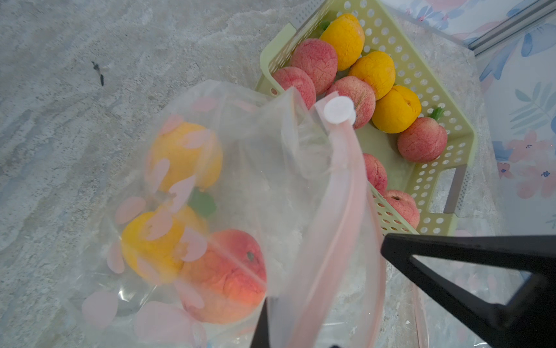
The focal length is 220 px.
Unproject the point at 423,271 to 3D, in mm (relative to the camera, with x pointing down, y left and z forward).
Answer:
(49, -79, 115)

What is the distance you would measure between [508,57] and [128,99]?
32.21 inches

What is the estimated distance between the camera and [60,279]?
174 millimetres

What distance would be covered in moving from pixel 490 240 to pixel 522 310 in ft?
0.107

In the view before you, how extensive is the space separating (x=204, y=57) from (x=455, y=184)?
1.194 feet

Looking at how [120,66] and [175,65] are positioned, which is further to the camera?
[175,65]

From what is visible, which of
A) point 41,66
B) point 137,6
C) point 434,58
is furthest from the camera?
point 434,58

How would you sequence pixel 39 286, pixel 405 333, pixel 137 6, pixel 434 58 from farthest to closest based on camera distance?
pixel 434 58, pixel 405 333, pixel 137 6, pixel 39 286

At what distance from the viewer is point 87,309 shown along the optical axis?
0.177 meters

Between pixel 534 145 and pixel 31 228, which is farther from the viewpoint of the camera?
pixel 534 145

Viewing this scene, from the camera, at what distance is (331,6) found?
0.295 meters

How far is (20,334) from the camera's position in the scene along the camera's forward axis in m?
0.159

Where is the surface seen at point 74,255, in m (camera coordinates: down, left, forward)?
(0.065, 0.172, 0.180)

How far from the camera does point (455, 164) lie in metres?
0.320

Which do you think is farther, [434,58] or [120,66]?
[434,58]

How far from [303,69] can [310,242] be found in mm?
235

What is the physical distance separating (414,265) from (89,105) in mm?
286

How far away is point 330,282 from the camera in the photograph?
7.2cm

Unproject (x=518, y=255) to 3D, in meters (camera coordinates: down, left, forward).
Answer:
(0.032, -0.101, 0.090)

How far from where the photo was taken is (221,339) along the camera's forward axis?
210mm

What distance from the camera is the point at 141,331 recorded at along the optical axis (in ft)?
0.594

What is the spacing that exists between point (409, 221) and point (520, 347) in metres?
0.176

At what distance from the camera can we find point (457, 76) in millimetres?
510
